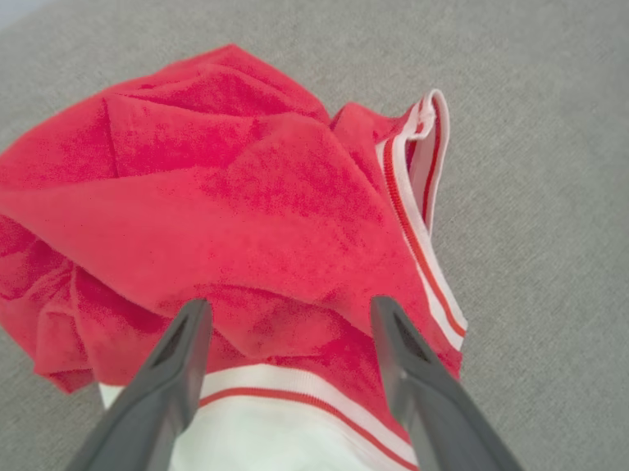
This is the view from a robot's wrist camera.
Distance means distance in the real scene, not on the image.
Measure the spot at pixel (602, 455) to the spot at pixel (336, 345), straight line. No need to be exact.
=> 180mm
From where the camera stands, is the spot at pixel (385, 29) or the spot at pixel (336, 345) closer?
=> the spot at pixel (336, 345)
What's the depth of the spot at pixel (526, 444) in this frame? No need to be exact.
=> 211mm
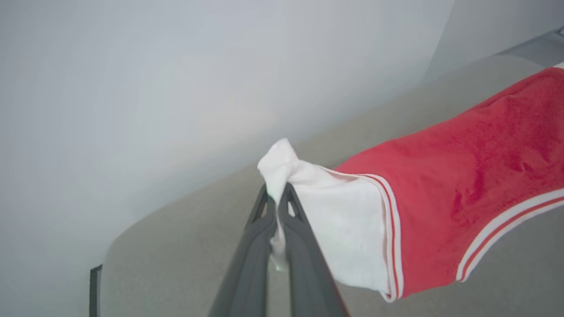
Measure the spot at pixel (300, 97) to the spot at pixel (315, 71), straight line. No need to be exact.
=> 71mm
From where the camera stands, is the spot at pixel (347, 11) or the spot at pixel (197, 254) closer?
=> the spot at pixel (197, 254)
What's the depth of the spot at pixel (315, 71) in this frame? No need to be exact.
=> 494mm
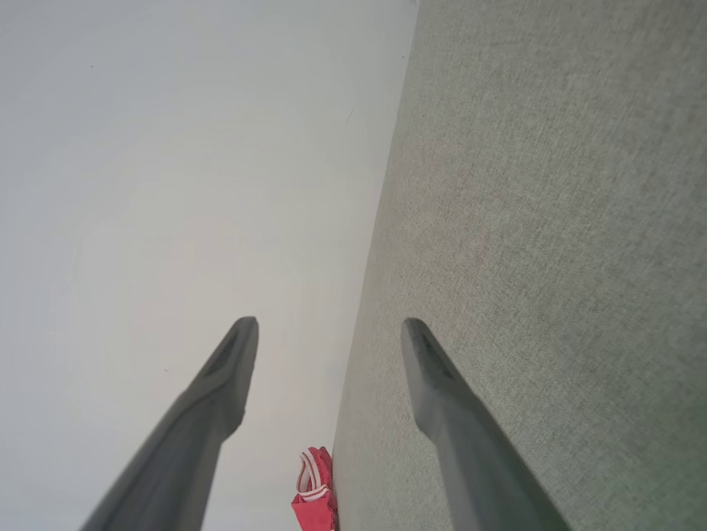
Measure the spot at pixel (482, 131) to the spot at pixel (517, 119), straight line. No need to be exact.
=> 27mm
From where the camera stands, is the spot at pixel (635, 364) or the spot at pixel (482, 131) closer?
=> the spot at pixel (635, 364)
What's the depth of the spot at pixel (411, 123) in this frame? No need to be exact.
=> 298mm
